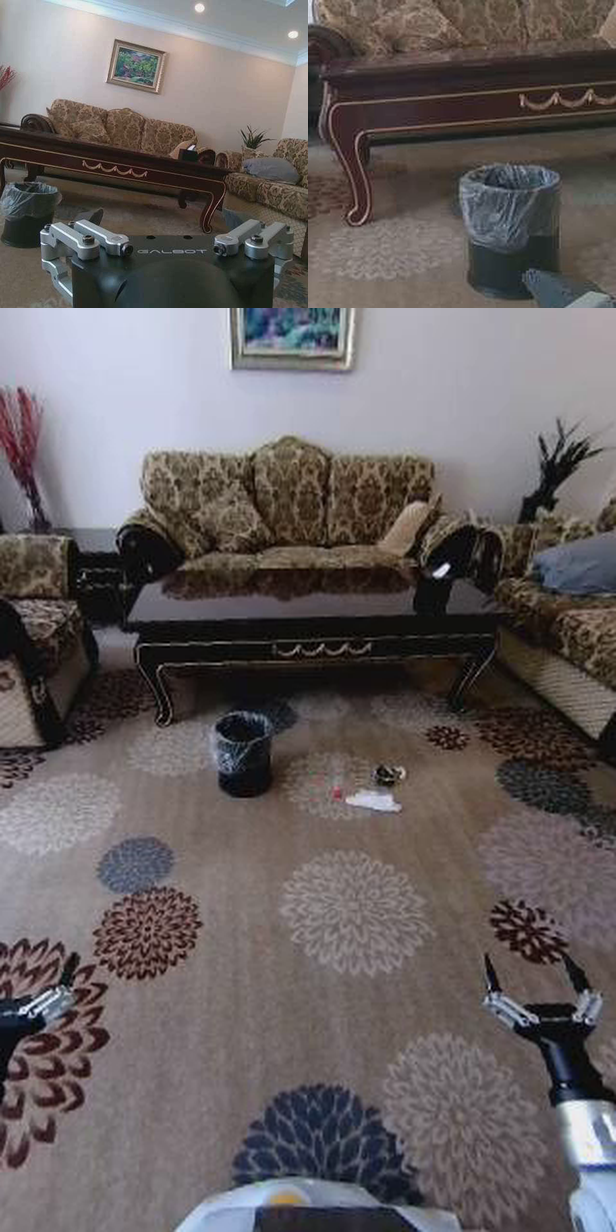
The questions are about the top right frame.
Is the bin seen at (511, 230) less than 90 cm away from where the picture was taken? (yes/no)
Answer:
no
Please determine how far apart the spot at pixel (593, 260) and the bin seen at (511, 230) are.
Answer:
about 367 mm
